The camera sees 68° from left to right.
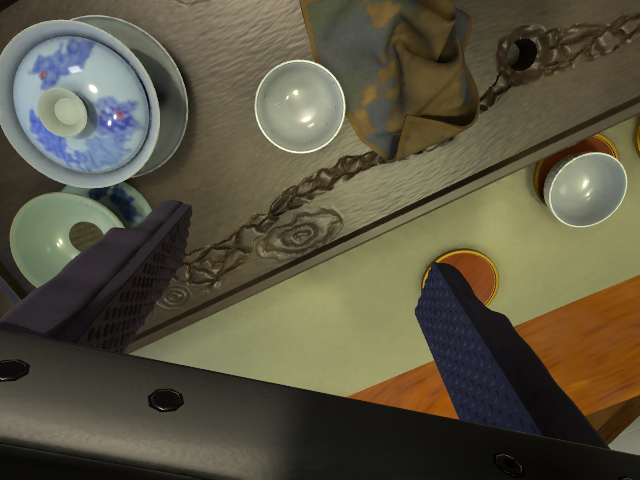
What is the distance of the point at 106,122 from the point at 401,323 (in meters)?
0.33

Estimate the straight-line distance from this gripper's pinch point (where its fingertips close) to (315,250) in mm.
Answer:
230

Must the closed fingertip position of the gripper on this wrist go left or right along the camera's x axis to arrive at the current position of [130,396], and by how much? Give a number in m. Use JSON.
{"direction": "left", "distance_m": 0.021}

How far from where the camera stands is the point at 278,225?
40.7 cm

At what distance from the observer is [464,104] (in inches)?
14.66

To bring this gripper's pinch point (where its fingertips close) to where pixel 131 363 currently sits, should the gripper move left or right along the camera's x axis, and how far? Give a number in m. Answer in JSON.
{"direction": "left", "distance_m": 0.023}

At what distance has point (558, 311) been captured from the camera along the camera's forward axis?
48.8 cm

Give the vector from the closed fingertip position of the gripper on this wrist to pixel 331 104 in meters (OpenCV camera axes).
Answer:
(0.013, -0.112, 0.178)

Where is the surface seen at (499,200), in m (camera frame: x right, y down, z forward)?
(0.167, -0.037, 0.443)

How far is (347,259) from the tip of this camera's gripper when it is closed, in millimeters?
278

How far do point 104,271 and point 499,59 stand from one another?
34.7 centimetres

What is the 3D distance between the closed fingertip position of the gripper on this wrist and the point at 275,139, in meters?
0.19

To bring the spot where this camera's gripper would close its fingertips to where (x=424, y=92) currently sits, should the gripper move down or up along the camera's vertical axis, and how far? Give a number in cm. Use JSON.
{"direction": "up", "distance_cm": 11.4}

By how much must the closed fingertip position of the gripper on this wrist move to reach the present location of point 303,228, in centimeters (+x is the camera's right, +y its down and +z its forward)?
(-1.0, -1.8, 22.3)

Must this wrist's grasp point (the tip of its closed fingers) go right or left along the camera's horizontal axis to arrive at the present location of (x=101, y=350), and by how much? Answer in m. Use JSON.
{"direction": "left", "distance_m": 0.028}

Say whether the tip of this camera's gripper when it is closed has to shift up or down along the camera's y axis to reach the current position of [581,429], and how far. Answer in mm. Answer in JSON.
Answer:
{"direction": "down", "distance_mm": 32}

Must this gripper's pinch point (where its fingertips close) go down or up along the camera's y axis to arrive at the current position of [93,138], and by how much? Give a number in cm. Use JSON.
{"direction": "up", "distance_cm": 7.3}

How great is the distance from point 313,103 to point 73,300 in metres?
0.30

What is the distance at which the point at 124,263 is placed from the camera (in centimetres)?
12.0

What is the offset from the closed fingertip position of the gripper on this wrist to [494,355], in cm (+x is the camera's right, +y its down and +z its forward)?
(5.1, 2.2, -6.0)
